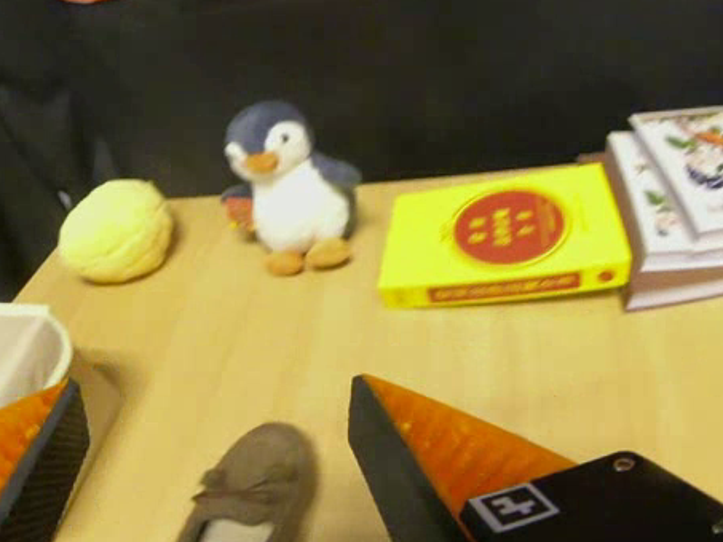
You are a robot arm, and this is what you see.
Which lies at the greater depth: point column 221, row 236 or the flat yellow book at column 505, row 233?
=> point column 221, row 236
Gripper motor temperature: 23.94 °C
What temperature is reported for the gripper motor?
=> The reported gripper motor temperature is 23.94 °C.
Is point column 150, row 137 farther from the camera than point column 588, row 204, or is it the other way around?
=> point column 150, row 137
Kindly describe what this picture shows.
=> The picture shows a light wooden table holding several objects, including a soft toy, a round yellow item, a bright yellow rectangular item, a stack of white items with printed covers and a brown shoe, with the orange and black jaws of a gripper in the foreground.
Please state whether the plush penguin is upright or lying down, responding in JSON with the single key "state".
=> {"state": "upright"}
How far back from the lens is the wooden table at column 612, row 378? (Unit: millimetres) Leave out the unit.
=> 479
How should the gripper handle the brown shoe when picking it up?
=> The gripper should grasp the shoe gently but securely by its side or rim and avoid pulling on the bow.
